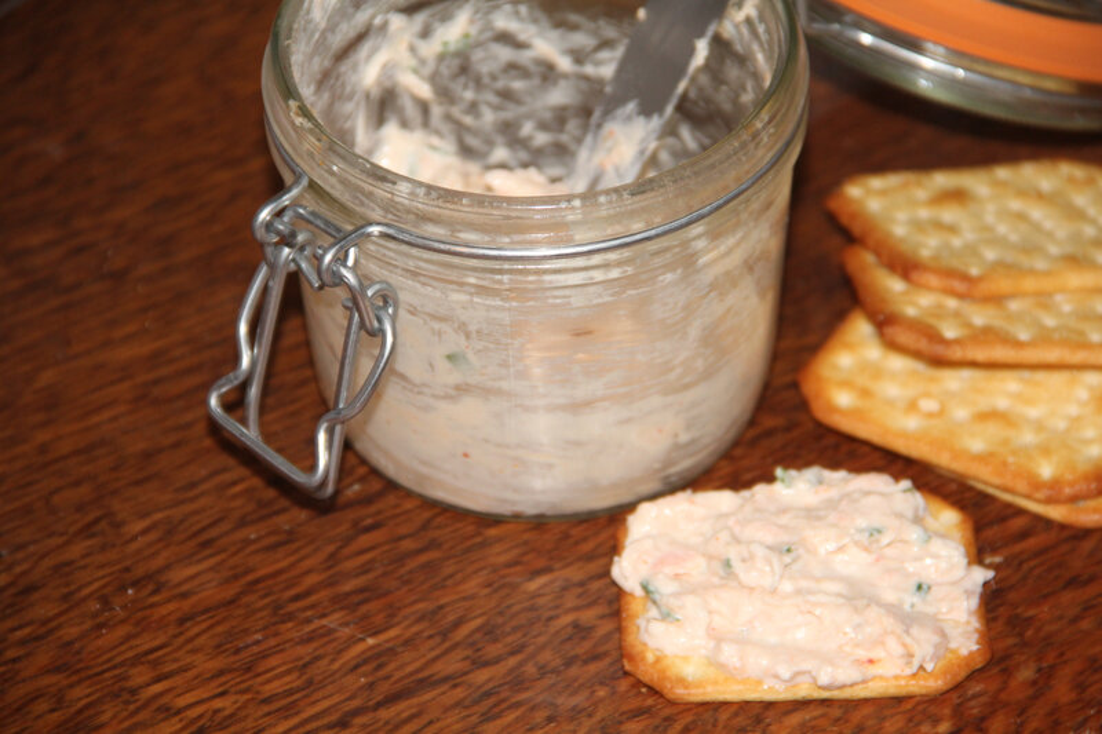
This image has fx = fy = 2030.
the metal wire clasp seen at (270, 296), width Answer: 27 millimeters wide.
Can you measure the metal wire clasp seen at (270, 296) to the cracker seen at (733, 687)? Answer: Close to 106 millimeters.
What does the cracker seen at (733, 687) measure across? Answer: 43 millimeters or so.
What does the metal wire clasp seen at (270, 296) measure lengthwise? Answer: It's 54 millimeters long.
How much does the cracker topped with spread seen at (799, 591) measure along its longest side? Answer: 64 millimeters, roughly.
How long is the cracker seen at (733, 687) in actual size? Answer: Looks like 63 millimeters.
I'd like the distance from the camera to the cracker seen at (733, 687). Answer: That's 353 millimeters.
